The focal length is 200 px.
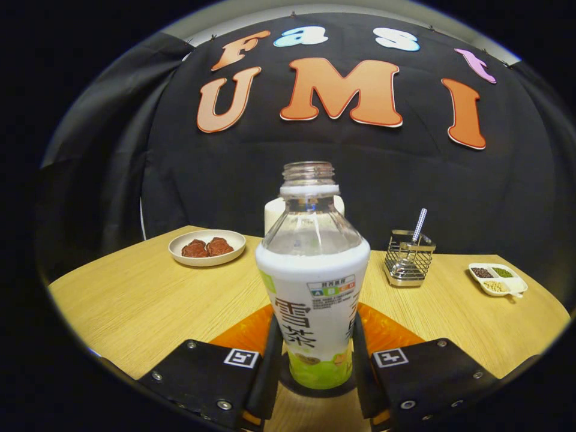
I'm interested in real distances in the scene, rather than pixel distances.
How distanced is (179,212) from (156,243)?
1.009ft

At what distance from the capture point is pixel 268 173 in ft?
1.808

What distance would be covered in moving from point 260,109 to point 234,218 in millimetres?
404

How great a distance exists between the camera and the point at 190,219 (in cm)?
72.1

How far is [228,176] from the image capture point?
607 millimetres

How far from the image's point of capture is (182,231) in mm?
617

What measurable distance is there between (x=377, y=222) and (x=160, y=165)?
2.979 ft

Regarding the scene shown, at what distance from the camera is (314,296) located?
79 millimetres

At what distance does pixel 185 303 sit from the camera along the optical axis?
0.791 feet

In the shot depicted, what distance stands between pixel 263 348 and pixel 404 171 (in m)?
0.500

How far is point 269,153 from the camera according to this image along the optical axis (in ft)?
1.755

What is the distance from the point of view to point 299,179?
0.092 m

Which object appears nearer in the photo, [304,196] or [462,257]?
[304,196]

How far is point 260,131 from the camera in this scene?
1.738ft

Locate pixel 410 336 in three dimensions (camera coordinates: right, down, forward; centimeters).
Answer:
(6.4, 7.8, 7.3)

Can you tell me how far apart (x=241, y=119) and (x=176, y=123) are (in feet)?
1.270

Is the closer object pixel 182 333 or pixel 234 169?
pixel 182 333

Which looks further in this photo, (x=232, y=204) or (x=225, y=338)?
(x=232, y=204)

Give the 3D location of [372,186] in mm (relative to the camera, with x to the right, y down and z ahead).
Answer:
(210, -88, 455)

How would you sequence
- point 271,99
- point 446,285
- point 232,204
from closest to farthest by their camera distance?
point 446,285 → point 271,99 → point 232,204

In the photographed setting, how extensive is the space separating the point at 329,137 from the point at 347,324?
0.488 metres

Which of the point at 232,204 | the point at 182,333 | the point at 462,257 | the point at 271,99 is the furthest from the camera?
the point at 232,204

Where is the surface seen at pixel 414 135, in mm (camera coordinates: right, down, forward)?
(312, -243, 387)
